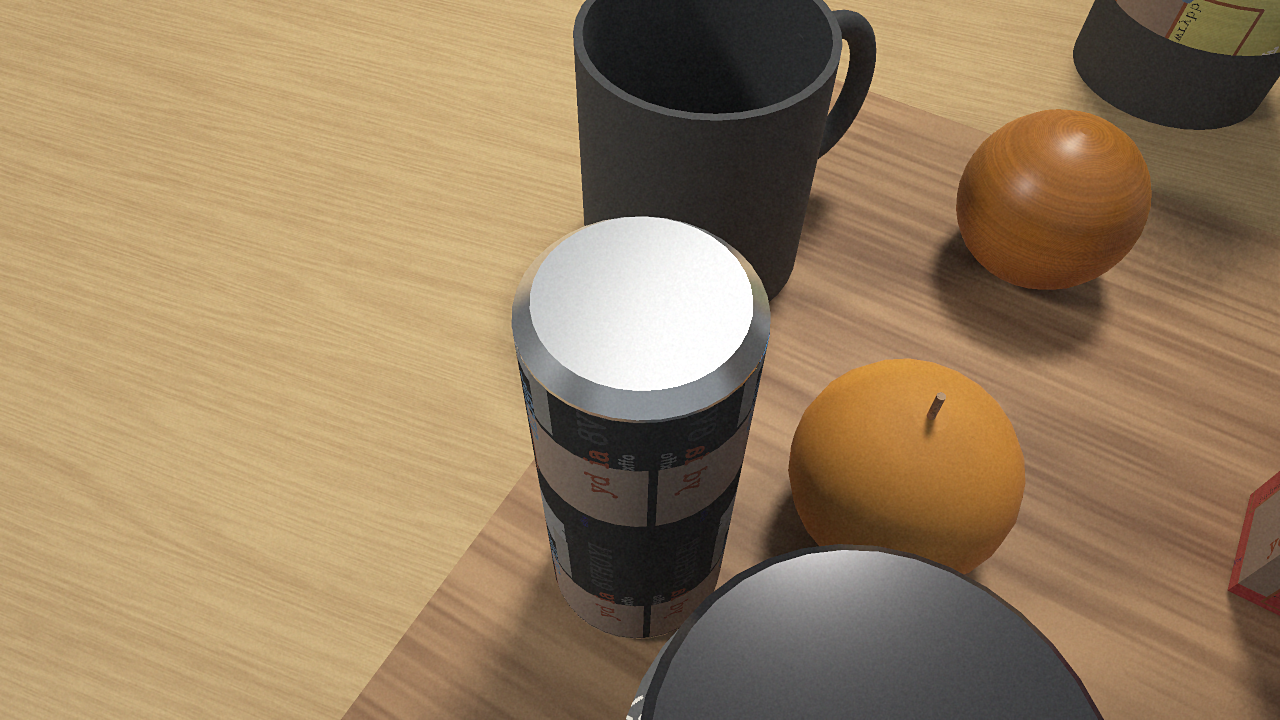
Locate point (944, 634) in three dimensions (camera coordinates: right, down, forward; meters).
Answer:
(0.051, 0.046, 0.151)

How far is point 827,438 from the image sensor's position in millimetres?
258

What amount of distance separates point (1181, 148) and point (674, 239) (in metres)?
0.329

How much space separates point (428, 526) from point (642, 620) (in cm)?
8.3

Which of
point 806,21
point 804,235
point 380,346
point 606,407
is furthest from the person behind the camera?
point 804,235

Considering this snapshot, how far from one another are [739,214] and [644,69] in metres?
0.083

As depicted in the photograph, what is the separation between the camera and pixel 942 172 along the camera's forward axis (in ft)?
1.303

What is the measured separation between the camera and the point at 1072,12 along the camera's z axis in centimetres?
46.8

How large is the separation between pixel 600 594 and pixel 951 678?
11.9 cm

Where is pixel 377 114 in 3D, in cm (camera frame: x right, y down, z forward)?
(-12.1, -11.3, 41.7)

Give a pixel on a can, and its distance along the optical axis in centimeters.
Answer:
[639, 411], 17.0 centimeters

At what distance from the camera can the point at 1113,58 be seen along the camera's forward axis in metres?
0.414

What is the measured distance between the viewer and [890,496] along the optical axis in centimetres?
24.4

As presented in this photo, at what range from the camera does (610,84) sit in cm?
27.5

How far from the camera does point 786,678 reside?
0.482 ft

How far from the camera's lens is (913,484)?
0.243 m

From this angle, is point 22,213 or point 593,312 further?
point 22,213

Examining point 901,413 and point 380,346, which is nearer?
point 901,413
